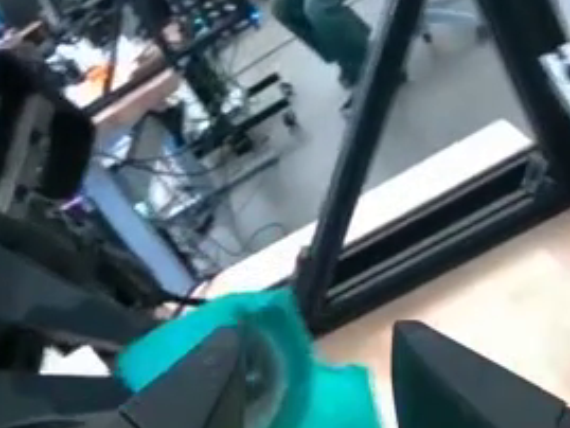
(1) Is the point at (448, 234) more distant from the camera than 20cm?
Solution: yes
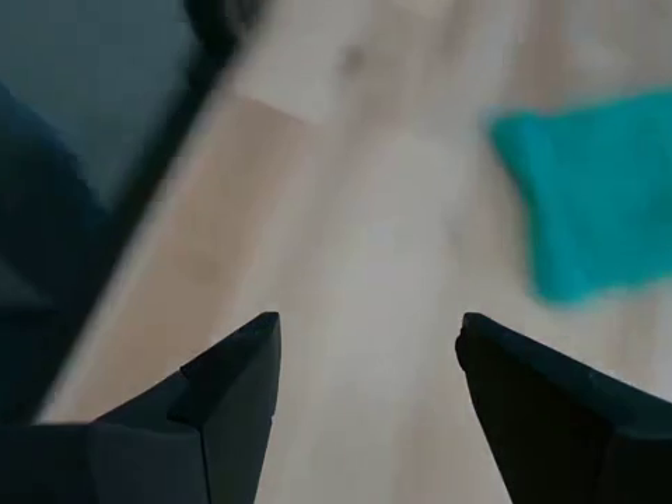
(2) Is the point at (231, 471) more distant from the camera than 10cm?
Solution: no
